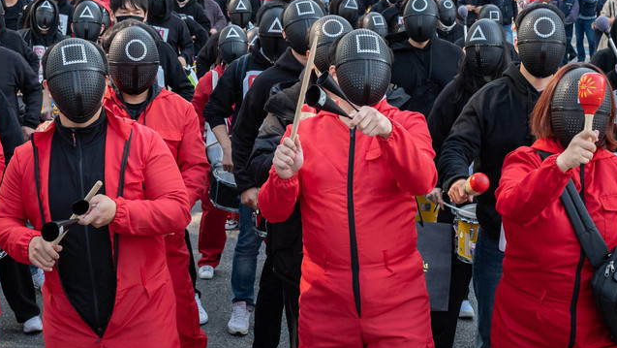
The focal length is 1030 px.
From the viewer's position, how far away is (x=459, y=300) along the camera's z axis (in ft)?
19.3

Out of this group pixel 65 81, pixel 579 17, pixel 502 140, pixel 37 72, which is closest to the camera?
pixel 65 81

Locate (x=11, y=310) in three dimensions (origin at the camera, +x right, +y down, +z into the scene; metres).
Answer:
(-2.01, 0.92, 6.86)

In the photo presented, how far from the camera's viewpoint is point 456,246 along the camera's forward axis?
17.3 ft

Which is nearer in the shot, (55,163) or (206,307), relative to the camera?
(55,163)

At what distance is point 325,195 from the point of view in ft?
12.8

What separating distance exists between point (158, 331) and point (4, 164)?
125cm

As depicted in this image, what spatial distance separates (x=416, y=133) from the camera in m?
4.07

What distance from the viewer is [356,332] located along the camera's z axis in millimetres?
3892

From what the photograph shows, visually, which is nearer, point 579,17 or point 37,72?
point 37,72

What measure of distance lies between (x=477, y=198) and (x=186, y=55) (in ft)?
20.3

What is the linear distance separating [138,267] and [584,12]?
17.6 m

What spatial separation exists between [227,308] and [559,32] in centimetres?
319

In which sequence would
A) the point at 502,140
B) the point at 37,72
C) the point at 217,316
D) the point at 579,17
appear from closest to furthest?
the point at 502,140, the point at 217,316, the point at 37,72, the point at 579,17

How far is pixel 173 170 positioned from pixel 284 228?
67 centimetres

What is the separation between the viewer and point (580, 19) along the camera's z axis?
65.5ft

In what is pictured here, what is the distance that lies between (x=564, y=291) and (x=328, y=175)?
0.96 meters

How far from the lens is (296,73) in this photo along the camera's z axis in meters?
5.40

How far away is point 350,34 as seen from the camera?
3.88 meters

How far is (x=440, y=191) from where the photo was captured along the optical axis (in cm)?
471

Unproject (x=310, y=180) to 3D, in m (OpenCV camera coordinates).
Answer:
(0.01, 0.03, 3.92)

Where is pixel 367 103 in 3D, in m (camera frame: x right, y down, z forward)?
(0.22, -0.26, 3.82)

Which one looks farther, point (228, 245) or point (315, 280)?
point (228, 245)
